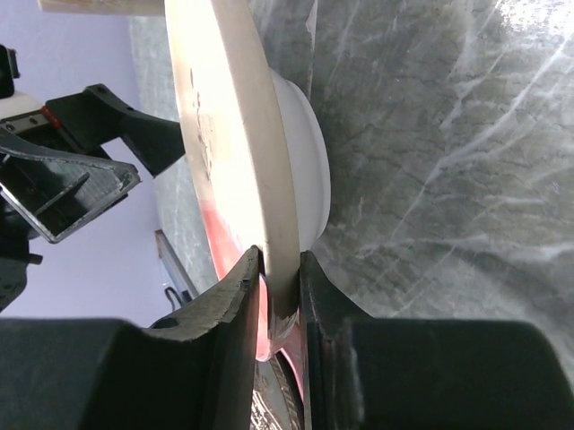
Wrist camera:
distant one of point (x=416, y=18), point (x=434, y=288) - Point (x=434, y=288).
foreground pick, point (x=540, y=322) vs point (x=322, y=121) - Point (x=540, y=322).
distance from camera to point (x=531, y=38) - 0.10 metres.
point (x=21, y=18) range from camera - 0.51 metres.
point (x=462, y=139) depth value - 0.13 metres.
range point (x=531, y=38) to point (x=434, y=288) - 0.10 metres.
